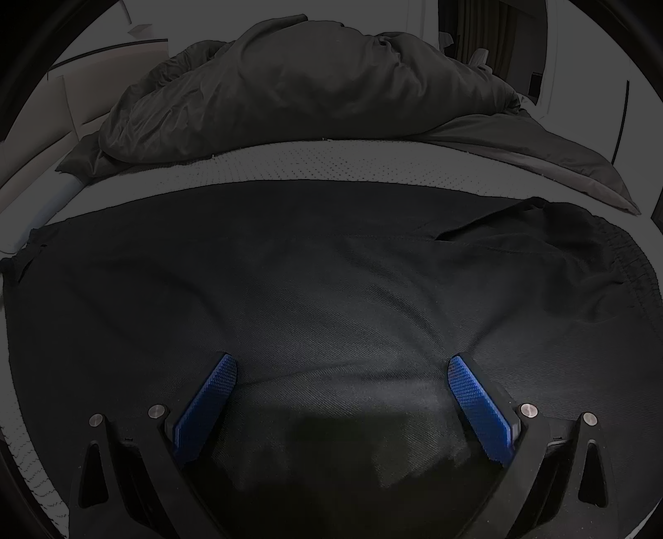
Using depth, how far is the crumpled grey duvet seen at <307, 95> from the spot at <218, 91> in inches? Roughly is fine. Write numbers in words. seven inches
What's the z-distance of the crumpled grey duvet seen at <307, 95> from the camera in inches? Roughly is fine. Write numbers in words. fourteen inches
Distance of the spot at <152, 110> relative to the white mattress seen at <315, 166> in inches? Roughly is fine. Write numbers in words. twenty inches
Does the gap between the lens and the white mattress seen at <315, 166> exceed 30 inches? no
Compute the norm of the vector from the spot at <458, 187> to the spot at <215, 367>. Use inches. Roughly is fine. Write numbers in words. thirteen inches
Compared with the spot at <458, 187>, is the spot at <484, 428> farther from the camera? no
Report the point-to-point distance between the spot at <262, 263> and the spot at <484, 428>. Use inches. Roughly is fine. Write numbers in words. seven inches
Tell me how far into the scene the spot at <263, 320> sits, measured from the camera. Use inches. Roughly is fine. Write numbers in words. six inches
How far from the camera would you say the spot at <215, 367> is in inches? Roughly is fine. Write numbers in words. four inches
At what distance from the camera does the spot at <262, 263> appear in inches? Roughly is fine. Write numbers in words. seven inches
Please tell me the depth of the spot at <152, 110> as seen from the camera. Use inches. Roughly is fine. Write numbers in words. sixteen inches
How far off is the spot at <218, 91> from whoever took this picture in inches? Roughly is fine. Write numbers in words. fourteen inches
